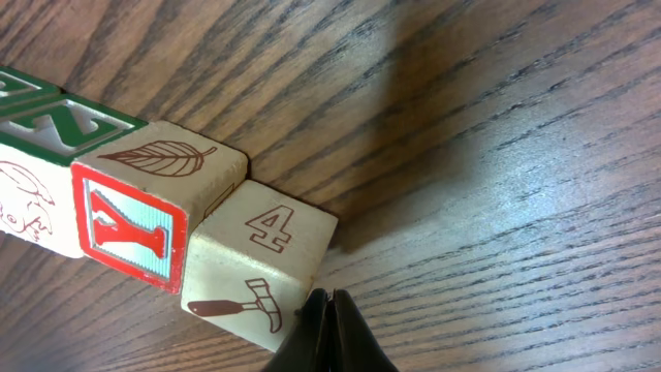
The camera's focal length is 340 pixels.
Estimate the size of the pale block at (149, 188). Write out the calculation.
True span ≈ 4.1 cm
Edge pixels: (111, 265), (180, 127)
Span in pixels = √((180 − 111)² + (265 − 127)²) = 154 px
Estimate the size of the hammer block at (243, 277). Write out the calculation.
True span ≈ 3.9 cm
Edge pixels: (222, 328), (281, 193)
Span in pixels = √((281 − 222)² + (328 − 193)²) = 147 px
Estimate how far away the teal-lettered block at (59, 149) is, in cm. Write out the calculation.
True span ≈ 4.2 cm
Edge pixels: (24, 238), (80, 99)
Span in pixels = √((80 − 24)² + (238 − 99)²) = 150 px
Distance from the camera = focal length × true span / span in pixels = 340 × 4.2 / 150 = 9.5 cm
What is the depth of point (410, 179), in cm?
9.2
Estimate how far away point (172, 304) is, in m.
0.14
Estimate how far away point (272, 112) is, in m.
0.09
